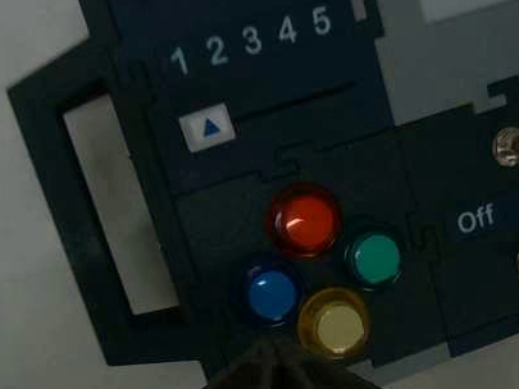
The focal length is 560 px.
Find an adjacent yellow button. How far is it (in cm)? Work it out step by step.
Pixel: (335, 324)
Opposite edges: (300, 312), (370, 332)
Apparent size = √((370 - 300)² + (332 - 312)²) = 73 px
True size ≈ 3.2 cm
Distance = focal length × true size / apparent size = 560 × 3.2 / 73 = 24.5 cm
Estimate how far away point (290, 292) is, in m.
0.232
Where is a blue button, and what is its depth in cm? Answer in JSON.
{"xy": [271, 293], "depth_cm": 23.1}
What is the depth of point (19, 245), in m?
0.296
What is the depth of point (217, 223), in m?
0.231
